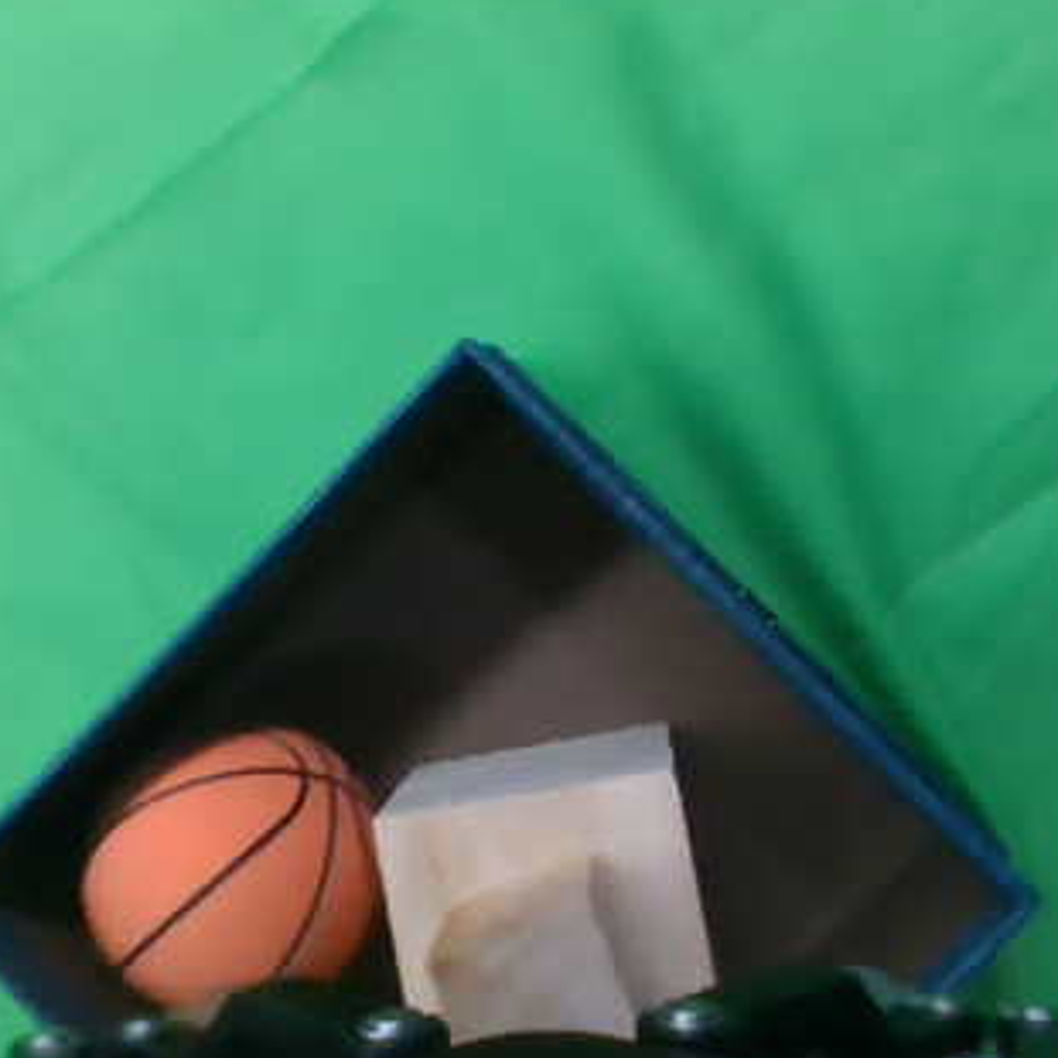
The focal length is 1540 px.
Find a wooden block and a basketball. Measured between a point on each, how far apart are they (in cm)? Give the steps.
Wooden block: at (534, 837), depth ≈ 28.7 cm
Basketball: at (230, 878), depth ≈ 29.1 cm
Offset across the image ≈ 5.8 cm
Depth offset = 29.1 - 28.7 = 0.4 cm
Straight-line distance = sqrt(offset across the image^2 + depth offset^2) = sqrt(5.8^2 + 0.4^2) = 5.8 cm
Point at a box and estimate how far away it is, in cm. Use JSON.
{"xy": [479, 609], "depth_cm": 34.8}
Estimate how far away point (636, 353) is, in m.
0.349
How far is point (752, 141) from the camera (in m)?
0.347
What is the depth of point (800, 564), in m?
0.348
